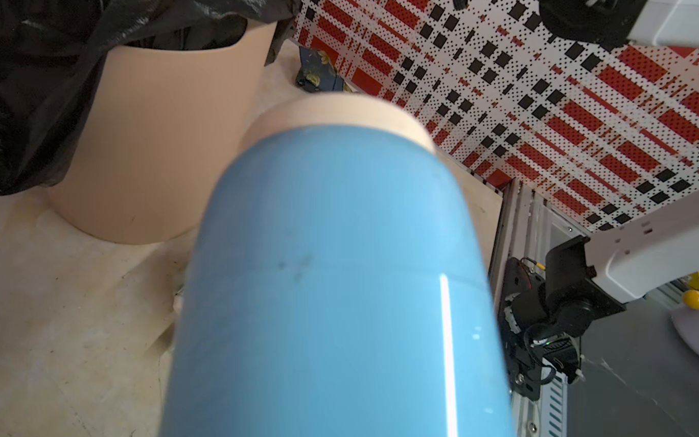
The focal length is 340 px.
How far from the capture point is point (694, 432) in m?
0.58

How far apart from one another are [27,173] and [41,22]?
8.1cm

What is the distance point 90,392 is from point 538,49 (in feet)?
2.43

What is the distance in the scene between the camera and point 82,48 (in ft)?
0.50

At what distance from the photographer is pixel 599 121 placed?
621 mm

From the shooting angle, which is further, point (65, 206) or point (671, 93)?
point (671, 93)

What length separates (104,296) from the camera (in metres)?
0.33

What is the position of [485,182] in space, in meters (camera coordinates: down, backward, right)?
(-0.077, -0.775, 0.297)

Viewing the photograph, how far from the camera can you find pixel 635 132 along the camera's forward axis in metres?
0.61

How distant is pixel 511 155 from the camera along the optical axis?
2.374 feet

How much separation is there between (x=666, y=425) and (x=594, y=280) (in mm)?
337

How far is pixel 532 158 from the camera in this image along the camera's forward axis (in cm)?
70.9

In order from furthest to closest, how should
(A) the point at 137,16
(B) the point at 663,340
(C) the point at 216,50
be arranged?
(B) the point at 663,340 → (C) the point at 216,50 → (A) the point at 137,16

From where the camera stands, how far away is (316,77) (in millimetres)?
591

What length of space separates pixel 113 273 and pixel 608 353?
71.5 centimetres

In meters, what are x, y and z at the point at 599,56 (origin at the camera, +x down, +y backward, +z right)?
(-0.242, -0.561, 0.396)

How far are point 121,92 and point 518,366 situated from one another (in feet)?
1.73

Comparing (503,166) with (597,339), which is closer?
(597,339)

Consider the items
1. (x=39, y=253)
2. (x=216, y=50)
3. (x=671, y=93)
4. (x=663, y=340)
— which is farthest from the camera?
(x=663, y=340)

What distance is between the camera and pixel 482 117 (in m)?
0.70

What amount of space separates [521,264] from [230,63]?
0.54 meters

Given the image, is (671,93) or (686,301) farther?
(686,301)

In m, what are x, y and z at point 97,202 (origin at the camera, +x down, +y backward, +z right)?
(-0.014, -0.291, -0.223)
